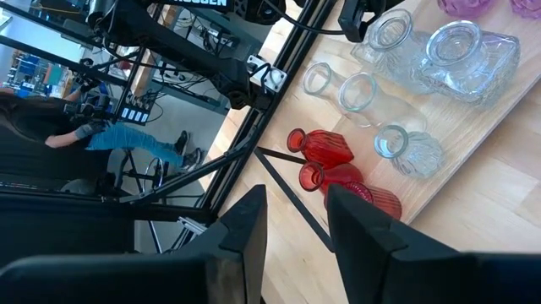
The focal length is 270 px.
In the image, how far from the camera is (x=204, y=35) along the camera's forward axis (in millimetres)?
2214

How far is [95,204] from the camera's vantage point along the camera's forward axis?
58.0cm

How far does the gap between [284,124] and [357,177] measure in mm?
287

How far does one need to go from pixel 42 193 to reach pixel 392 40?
66.3 cm

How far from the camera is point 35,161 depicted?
2803mm

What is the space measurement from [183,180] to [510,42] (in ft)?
2.076

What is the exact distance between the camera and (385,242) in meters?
0.063

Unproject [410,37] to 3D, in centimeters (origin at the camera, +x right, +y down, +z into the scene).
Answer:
(15.4, -12.5, 29.9)

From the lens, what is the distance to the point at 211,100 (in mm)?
2078

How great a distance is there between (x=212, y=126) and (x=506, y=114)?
223.6 cm

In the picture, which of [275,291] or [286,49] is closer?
[275,291]

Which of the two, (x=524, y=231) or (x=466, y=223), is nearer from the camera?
(x=524, y=231)

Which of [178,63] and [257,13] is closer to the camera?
[257,13]

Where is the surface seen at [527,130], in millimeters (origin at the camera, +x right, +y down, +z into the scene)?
(320, -26, 337)

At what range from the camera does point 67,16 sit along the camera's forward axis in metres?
2.918

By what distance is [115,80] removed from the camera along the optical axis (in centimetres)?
197.9

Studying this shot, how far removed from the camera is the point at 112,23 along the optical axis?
411 mm
